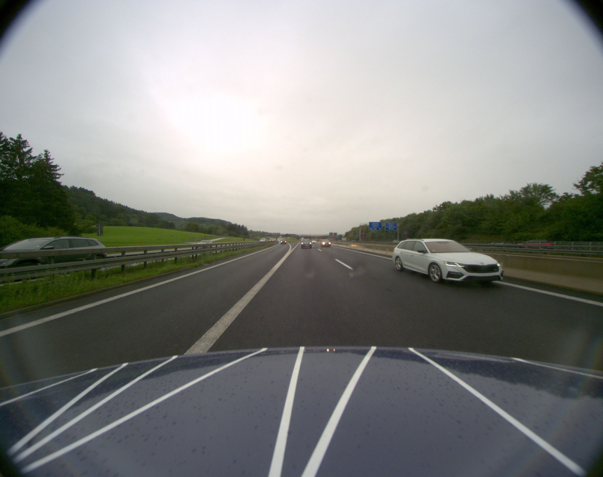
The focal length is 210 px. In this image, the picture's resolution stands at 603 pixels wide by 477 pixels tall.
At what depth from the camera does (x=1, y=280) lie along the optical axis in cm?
515

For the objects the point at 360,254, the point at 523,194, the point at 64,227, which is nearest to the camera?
the point at 360,254

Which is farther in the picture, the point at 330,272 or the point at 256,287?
the point at 330,272

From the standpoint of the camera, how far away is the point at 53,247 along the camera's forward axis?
8591 mm

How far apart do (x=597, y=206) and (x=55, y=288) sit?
58.5m

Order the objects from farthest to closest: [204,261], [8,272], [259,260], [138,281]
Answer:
[259,260], [204,261], [138,281], [8,272]

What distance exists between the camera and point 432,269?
24.9ft

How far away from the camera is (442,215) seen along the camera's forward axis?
236ft

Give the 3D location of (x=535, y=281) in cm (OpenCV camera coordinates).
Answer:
(728, 128, 663)

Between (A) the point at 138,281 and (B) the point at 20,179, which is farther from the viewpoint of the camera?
(B) the point at 20,179

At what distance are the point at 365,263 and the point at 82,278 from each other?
13.7 meters

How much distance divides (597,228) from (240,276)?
174 ft

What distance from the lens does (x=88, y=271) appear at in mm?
7274

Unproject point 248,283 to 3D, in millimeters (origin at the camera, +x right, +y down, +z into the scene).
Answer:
(-2092, 1659, 8209)

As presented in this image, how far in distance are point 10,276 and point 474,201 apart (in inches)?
3221

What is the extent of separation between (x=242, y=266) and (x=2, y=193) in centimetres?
4792

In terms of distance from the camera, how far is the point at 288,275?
9.67 metres

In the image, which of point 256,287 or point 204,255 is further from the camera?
point 204,255

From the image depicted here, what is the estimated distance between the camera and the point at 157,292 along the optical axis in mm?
7108

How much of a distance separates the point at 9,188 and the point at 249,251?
4182 cm

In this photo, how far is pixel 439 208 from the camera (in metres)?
75.6

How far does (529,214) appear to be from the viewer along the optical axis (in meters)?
42.9

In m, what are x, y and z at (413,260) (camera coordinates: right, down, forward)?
(4.36, 0.76, 8.36)
